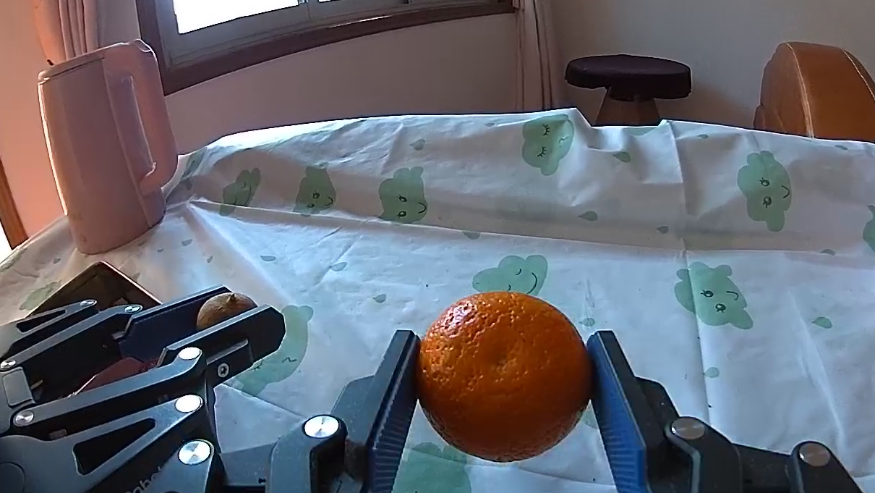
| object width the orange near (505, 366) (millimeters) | 43 |
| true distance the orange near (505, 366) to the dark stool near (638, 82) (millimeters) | 1883 |
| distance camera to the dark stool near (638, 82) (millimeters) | 1765 |
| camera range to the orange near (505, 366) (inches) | 3.9 |
